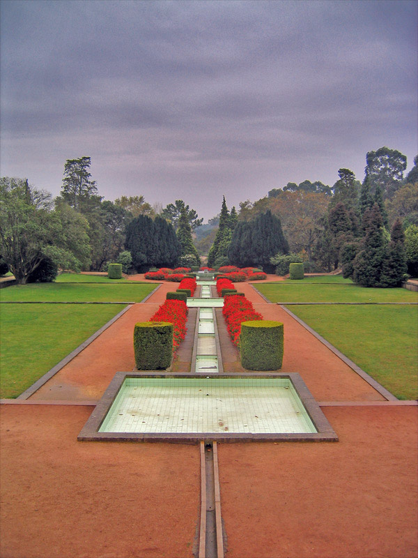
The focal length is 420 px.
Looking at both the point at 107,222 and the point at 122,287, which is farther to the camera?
the point at 107,222

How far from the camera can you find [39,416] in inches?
298

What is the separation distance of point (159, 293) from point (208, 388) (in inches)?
652

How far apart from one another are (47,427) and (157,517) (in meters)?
3.17

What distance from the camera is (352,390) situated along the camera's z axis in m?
8.84

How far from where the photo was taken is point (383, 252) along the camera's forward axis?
87.7 feet

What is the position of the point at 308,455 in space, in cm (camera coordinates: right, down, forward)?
(146, 258, 616)

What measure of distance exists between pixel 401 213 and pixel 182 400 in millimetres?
53251

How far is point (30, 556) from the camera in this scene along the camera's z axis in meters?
4.27

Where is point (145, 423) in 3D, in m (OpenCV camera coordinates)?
(-1.07, 2.45, 7.18)

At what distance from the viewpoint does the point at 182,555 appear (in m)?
4.30

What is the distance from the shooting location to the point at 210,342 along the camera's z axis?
13.1 m

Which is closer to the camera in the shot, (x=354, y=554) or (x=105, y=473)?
(x=354, y=554)

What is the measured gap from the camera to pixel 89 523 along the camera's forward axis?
4.69 meters

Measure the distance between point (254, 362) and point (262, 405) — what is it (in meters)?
2.13

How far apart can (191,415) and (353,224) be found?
33.3 m

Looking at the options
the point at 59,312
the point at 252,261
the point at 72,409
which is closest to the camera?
the point at 72,409

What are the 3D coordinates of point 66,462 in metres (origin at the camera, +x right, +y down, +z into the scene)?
(-2.01, 2.59, 5.95)

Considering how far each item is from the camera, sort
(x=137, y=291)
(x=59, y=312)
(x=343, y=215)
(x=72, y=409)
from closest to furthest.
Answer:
(x=72, y=409), (x=59, y=312), (x=137, y=291), (x=343, y=215)

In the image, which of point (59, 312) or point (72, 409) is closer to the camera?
point (72, 409)

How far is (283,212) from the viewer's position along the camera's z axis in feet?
212

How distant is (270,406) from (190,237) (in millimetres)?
47913

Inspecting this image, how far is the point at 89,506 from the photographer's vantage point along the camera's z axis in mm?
4965
